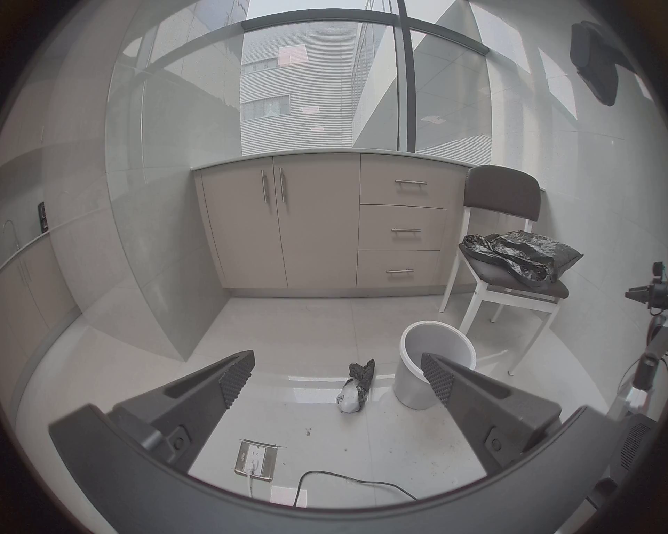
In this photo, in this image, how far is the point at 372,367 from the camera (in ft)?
1.86

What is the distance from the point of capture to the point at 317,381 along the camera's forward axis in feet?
2.00

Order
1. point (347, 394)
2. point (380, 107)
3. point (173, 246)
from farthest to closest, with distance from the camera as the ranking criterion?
1. point (380, 107)
2. point (173, 246)
3. point (347, 394)

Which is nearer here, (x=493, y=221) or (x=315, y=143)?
(x=493, y=221)

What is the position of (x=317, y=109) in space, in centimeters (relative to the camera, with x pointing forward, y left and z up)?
(97.2, 10.8, 107.4)

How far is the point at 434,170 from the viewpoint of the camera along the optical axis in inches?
27.10

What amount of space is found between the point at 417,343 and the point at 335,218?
615 mm

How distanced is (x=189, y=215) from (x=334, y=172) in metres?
0.70

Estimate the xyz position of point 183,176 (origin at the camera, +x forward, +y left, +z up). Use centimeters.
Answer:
(60.9, 67.3, 41.2)

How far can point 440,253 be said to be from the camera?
88.5cm

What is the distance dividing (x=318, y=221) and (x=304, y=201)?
0.357ft

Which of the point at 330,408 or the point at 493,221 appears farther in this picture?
the point at 493,221

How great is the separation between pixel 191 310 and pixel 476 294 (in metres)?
1.16

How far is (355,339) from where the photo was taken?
795 mm

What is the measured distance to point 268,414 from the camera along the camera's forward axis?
1.572 ft

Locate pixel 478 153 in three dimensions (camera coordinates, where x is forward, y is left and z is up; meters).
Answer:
(1.041, -1.160, 0.914)

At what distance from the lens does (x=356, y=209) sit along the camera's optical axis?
784 millimetres

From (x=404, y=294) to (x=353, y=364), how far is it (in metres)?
0.64

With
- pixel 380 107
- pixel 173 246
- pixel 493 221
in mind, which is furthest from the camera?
pixel 380 107

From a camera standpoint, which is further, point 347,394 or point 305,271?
point 305,271

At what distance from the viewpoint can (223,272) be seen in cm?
92.5

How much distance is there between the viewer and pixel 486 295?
1.503ft

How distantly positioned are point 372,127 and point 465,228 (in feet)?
3.03
